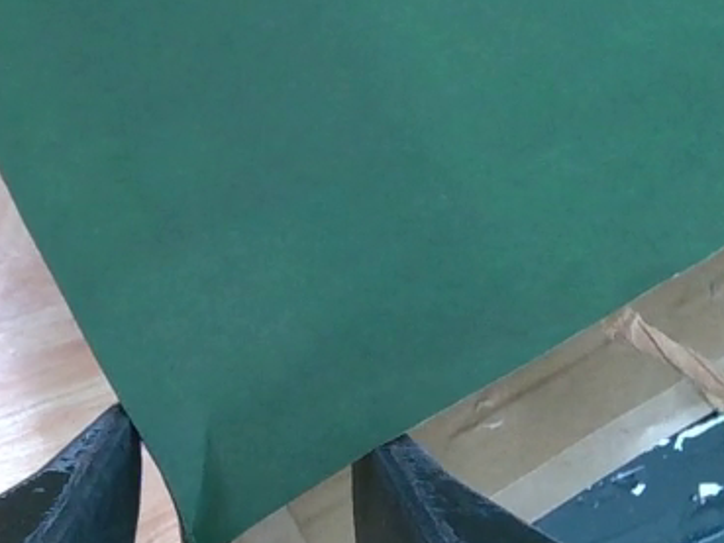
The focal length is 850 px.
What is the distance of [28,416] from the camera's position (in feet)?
1.166

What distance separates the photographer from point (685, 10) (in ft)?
0.648

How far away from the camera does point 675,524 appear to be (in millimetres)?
474

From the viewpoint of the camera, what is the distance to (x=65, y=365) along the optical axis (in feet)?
1.176

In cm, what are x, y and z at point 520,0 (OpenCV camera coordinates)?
(3.4, -5.9, 19.6)

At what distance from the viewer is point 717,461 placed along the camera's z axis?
1.578ft

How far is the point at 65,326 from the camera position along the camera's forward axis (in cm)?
35.7

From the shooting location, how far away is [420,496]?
10.1 cm

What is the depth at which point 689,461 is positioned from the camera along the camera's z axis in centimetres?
47.5

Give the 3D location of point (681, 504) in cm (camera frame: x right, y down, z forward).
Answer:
(17.1, 12.7, 47.5)

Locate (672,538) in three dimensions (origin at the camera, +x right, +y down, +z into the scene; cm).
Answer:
(16.6, 14.5, 47.3)

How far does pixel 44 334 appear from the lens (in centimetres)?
35.5
